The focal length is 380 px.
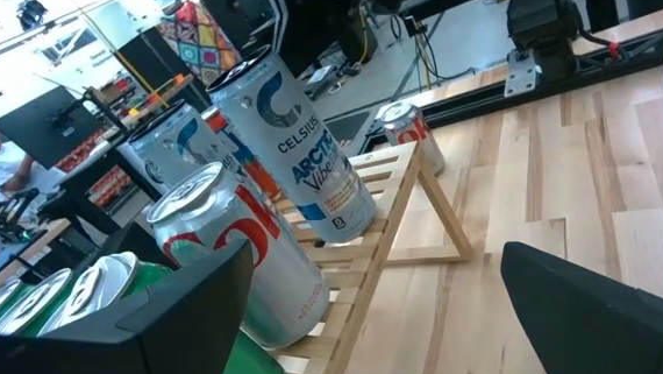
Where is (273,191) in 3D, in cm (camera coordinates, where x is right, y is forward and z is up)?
(-6.7, 44.5, -0.6)

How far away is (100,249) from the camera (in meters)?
2.388

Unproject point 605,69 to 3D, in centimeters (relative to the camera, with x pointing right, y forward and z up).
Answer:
(41.2, 54.9, 17.7)

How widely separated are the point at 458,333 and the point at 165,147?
1.068 feet

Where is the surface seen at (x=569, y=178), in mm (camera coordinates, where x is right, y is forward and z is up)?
(295, 454, 10)

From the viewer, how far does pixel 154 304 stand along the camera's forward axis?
0.068m

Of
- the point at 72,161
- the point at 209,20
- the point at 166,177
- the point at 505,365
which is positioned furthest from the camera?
the point at 209,20

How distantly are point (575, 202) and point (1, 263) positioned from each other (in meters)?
2.903

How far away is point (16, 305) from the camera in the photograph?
0.740 feet

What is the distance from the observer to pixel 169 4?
495.5cm

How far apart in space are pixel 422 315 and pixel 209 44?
5.206m

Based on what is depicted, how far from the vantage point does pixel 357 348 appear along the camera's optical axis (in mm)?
433

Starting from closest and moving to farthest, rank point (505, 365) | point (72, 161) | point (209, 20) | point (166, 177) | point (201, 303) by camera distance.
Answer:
1. point (201, 303)
2. point (166, 177)
3. point (505, 365)
4. point (72, 161)
5. point (209, 20)

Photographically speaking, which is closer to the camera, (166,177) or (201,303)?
(201,303)

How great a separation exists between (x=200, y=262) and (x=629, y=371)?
3.47 inches

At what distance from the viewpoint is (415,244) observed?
51.2cm

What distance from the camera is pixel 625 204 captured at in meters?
0.386

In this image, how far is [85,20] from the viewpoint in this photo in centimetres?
445.6

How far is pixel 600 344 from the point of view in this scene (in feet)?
0.227

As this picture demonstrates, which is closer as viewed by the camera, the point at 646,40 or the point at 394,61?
the point at 646,40

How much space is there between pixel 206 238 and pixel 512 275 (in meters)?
0.159

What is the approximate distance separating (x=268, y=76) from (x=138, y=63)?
4.698 metres

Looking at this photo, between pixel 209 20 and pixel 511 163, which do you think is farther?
pixel 209 20
